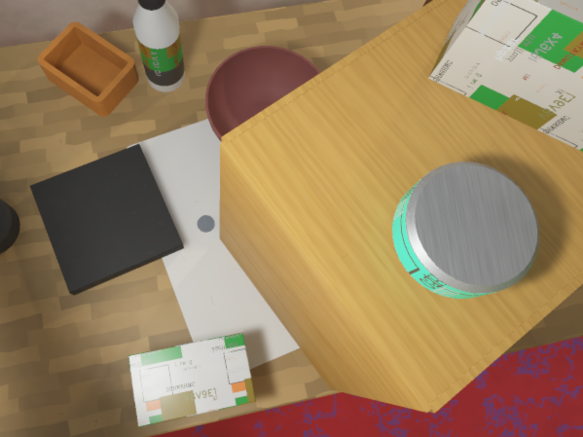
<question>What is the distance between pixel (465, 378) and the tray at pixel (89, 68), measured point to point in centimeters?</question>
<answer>Approximately 58.6 centimetres</answer>
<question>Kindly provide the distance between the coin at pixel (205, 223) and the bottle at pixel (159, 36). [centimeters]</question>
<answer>Approximately 22.3 centimetres</answer>
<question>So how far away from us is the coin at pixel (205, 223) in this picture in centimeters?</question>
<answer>Approximately 63.1 centimetres</answer>
